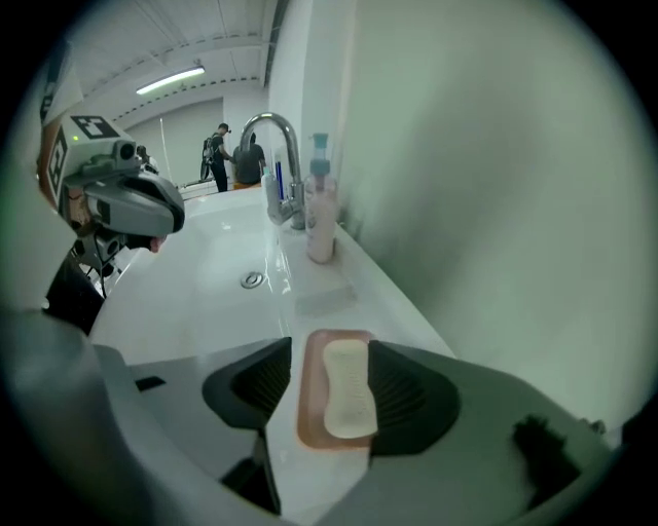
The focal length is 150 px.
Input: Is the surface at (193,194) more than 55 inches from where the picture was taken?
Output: yes
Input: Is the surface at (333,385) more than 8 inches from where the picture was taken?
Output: no
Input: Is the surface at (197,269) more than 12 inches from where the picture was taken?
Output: yes
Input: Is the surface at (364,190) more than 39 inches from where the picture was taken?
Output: no
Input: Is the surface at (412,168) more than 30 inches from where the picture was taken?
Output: no
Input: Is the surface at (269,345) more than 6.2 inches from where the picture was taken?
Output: no
